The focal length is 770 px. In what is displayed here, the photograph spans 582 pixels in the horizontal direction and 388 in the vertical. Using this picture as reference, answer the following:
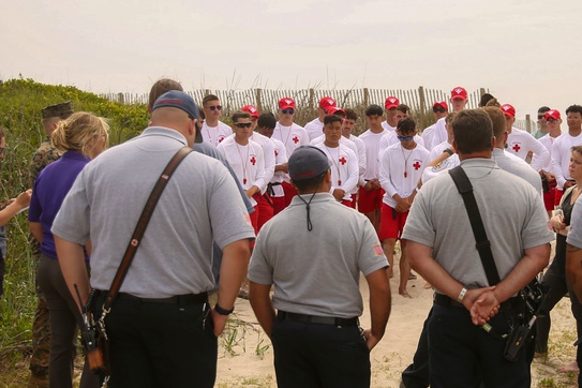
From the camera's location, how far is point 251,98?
917 inches

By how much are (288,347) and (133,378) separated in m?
0.78

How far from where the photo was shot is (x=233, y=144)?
31.4 feet

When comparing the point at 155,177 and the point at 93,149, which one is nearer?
the point at 155,177

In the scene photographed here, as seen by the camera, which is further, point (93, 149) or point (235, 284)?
point (93, 149)

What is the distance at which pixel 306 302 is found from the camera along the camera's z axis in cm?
391

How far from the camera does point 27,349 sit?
7.09 meters

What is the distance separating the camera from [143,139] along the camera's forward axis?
3.77 meters

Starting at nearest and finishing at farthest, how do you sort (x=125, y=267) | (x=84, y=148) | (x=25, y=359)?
1. (x=125, y=267)
2. (x=84, y=148)
3. (x=25, y=359)

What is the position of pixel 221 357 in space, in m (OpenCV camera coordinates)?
(-0.63, 1.50, 7.23)

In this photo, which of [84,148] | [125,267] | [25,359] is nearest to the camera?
[125,267]

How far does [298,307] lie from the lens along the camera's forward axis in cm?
394

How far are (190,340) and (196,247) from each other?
0.43 m

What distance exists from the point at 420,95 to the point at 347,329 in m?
22.1

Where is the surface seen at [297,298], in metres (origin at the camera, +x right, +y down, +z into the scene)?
(0.04, 0.53, 3.92)

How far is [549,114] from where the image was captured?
1162 centimetres

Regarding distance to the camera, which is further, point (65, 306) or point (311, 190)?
point (65, 306)

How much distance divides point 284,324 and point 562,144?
341 inches

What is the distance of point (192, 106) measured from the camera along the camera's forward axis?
13.1 feet

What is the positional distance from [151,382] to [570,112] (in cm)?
909

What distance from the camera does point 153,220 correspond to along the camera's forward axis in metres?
3.64

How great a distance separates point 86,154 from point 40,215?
0.50 m

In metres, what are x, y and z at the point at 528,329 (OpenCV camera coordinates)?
(1.19, 0.68, 3.82)
